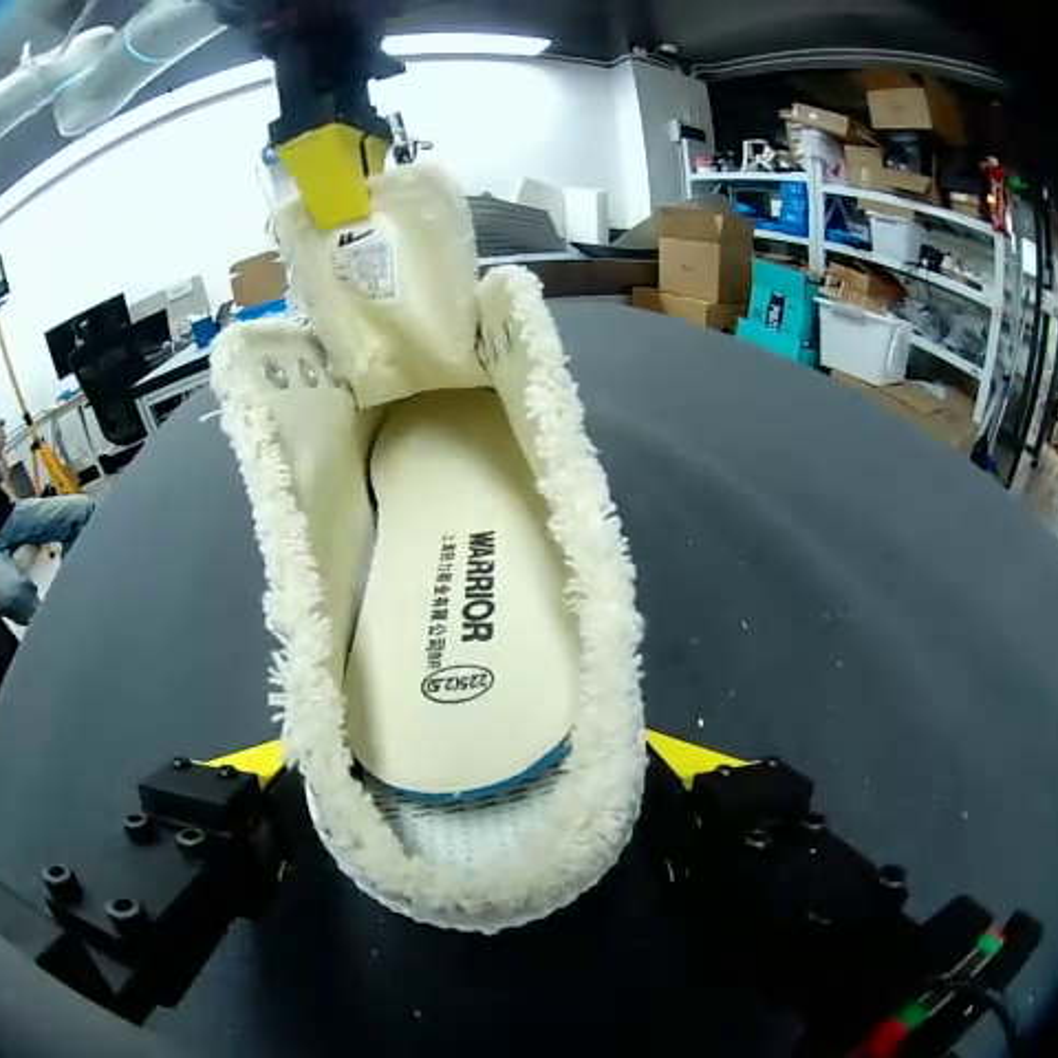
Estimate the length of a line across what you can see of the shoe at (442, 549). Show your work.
Physical size ≈ 6.7 cm
Edges: (267, 583), (616, 517)
Apparent size = √((616 − 267)² + (583 − 517)²) = 355 px
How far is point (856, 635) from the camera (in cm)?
12.2
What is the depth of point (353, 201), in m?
0.106
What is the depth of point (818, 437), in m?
0.240
